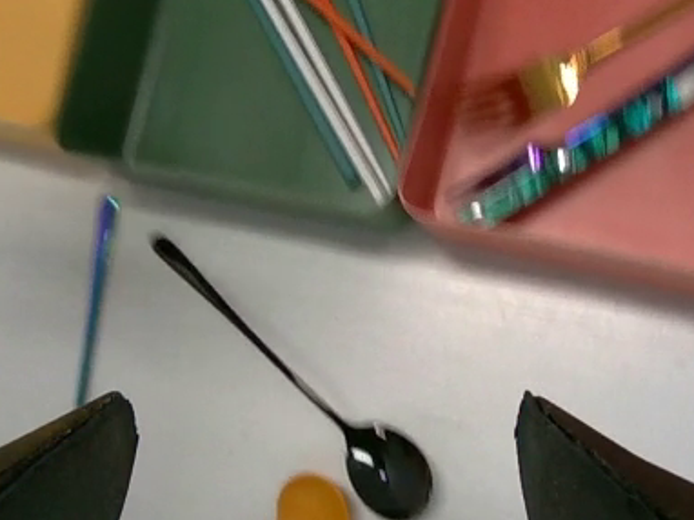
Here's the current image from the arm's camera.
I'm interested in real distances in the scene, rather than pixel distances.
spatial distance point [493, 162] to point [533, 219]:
1.4 in
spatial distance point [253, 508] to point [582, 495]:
11.4 in
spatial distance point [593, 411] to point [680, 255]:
3.3 in
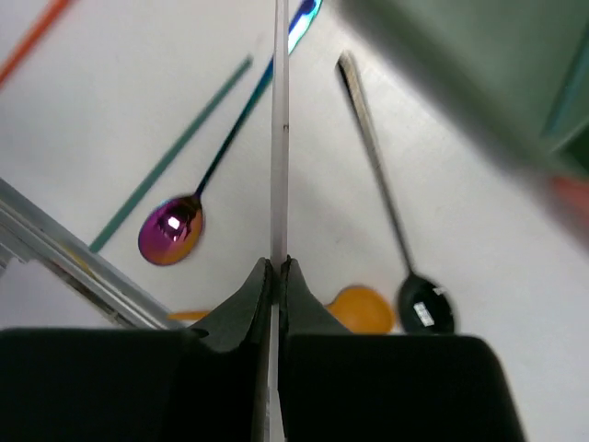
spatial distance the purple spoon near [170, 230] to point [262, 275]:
6.0 in
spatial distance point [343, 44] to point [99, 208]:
8.4 in
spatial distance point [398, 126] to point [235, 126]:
4.3 in
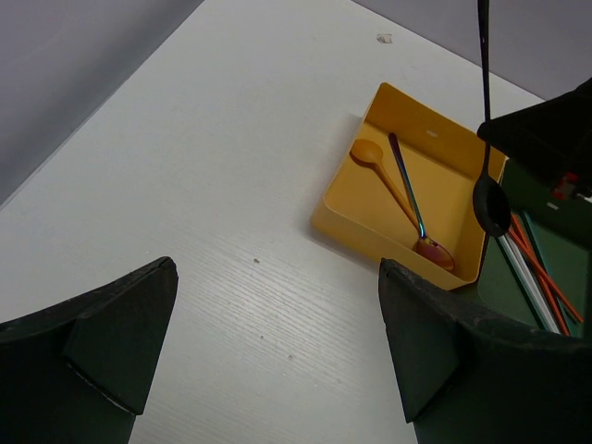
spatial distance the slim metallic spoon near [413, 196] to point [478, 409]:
16.6 in
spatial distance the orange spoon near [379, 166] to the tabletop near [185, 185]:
9.6 in
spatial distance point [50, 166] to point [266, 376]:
12.6 in
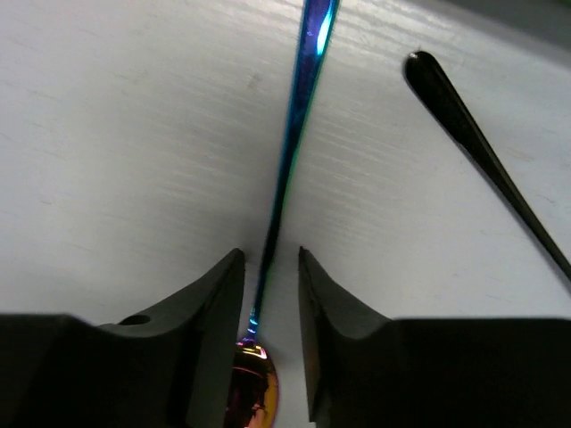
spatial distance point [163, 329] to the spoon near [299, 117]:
3.5 in
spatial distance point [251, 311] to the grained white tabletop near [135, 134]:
3.5 in
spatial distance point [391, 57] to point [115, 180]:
4.4 in
